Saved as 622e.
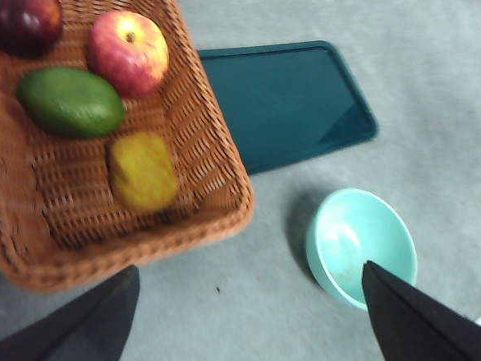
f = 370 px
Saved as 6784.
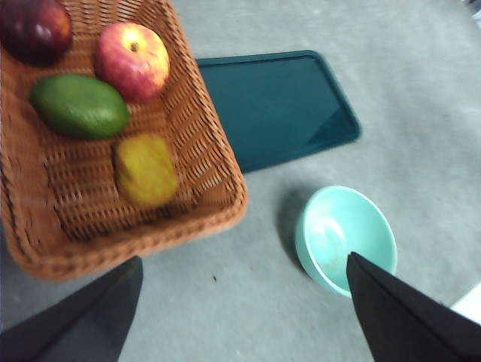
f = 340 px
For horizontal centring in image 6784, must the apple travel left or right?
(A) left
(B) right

B

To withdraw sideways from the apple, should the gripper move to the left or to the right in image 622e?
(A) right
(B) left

A

